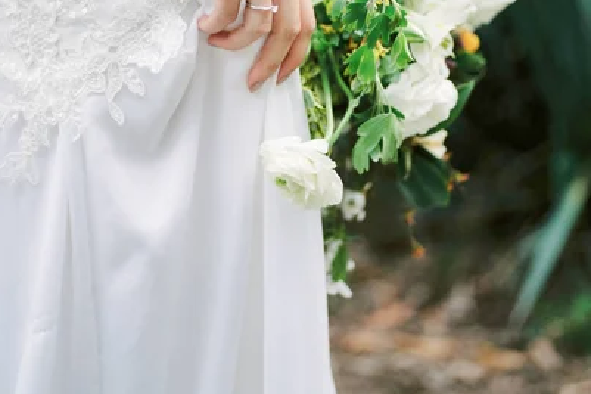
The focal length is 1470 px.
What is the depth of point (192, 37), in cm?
95.4
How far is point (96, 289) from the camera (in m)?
0.96
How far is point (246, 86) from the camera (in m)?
0.97
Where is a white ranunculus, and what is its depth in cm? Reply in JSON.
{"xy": [423, 92], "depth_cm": 105.1}
